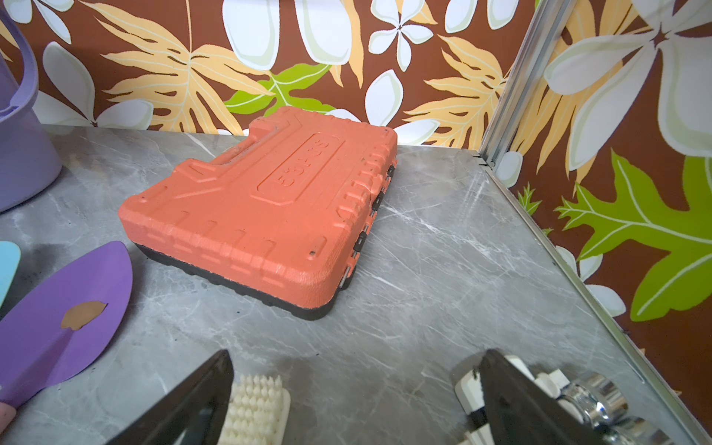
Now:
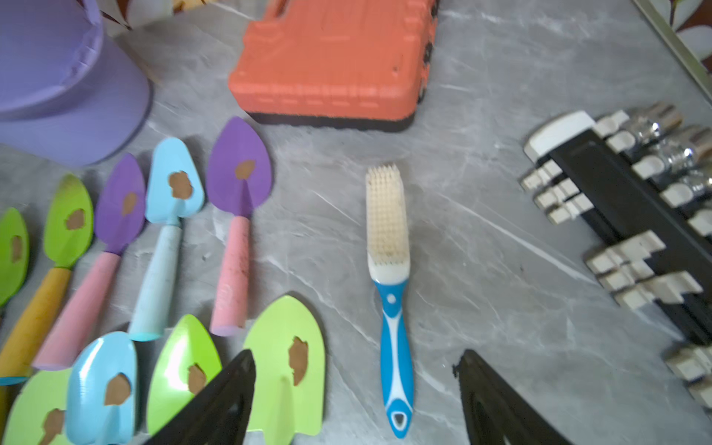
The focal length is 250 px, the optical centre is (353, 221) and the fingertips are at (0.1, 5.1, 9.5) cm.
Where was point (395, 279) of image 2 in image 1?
out of view
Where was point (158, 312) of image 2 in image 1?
out of view
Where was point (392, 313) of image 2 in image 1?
out of view
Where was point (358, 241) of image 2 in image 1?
out of view
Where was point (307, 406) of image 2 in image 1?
out of view
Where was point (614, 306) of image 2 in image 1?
out of view
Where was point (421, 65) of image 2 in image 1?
[349, 253]
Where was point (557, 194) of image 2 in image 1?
out of view
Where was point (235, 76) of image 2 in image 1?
[133, 201]
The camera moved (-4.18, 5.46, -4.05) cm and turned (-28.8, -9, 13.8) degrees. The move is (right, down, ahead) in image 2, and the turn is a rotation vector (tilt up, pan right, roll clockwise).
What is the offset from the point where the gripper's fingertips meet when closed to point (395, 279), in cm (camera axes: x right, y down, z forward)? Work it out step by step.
Match in image 1: out of view, so can't triangulate
Estimated depth ~ 20.2 cm
Right of the camera ~ 3.3 cm
Down from the camera ~ 4.4 cm
From the fingertips = (right, down, depth) - fingertips = (3.3, 4.4, 20.2) - (0.1, 5.1, 9.5) = (3.2, -0.7, 10.7) cm
Between the fingers? no
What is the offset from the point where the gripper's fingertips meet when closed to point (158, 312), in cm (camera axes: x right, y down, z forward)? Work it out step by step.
Match in image 1: out of view, so can't triangulate
Estimated depth ~ 22.0 cm
Right of the camera ~ -17.2 cm
Down from the camera ~ 7.5 cm
From the fingertips = (right, down, depth) - fingertips = (-17.2, 7.5, 22.0) - (0.1, 5.1, 9.5) = (-17.3, 2.4, 12.5) cm
Between the fingers? no
